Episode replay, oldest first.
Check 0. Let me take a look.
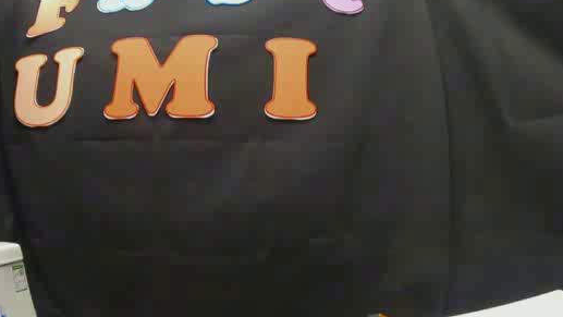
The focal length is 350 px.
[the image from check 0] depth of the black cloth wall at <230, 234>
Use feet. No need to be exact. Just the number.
4

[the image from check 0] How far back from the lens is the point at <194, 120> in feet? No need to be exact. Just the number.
4

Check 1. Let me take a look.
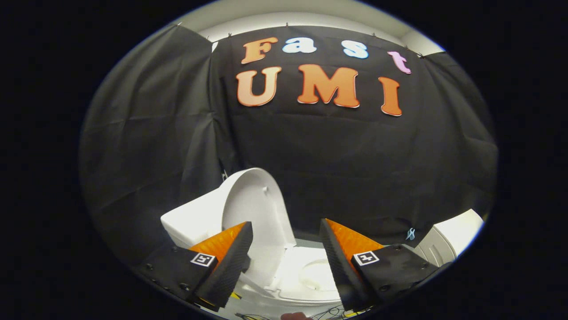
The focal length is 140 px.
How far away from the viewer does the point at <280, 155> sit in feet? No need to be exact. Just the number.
3

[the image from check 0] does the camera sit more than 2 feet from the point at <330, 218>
yes

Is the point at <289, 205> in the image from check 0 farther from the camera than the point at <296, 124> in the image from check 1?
yes

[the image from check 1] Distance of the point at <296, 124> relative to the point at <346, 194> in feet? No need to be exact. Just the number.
2

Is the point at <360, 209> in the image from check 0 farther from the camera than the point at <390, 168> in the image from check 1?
yes

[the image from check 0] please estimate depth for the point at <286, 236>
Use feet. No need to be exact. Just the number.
4

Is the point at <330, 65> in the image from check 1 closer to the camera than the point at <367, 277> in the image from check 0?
yes

